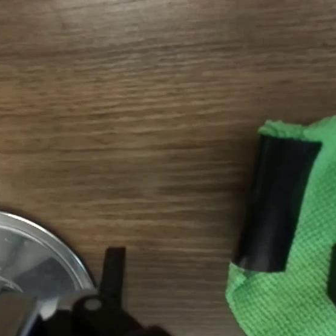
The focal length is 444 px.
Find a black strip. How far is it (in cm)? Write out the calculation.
Position in the image: (276, 203)
Edges: (262, 272), (291, 138)
Size in the image = √((291 - 262)² + (272 - 138)²) = 137 px
True size ≈ 5.4 cm
Distance from the camera = focal length × true size / size in the image = 444 × 5.4 / 137 = 17.5 cm
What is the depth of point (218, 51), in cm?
17.4
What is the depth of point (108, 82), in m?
0.18
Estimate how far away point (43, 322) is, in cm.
11.6
